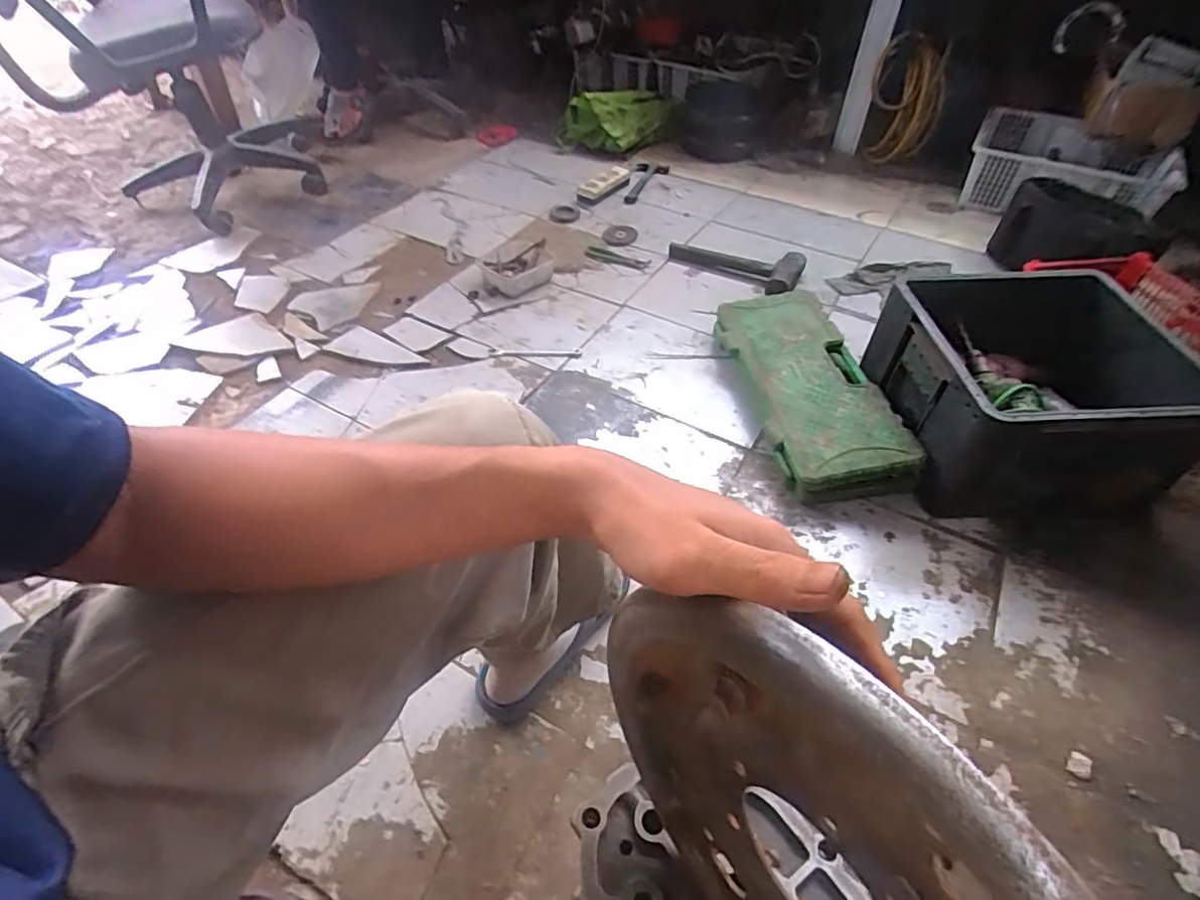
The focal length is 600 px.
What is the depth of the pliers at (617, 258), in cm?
146.6
